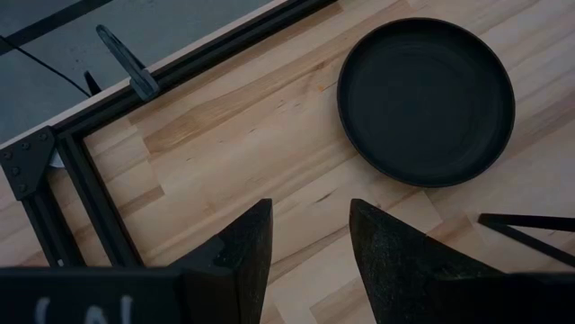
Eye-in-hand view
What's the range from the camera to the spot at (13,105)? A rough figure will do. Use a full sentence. The depth at the spot at (13,105) is 49 inches.
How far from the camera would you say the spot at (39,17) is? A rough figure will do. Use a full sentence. The camera is separated from the spot at (39,17) by 51 inches.
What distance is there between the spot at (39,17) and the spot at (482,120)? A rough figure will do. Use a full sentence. A string stretched from the spot at (39,17) to the spot at (482,120) would measure 69 inches.
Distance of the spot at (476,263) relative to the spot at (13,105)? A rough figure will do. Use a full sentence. The vector from the spot at (13,105) to the spot at (476,263) has a length of 67 inches.
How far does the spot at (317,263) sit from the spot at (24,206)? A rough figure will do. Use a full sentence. The segment joining the spot at (24,206) and the spot at (317,263) has a length of 13 inches.
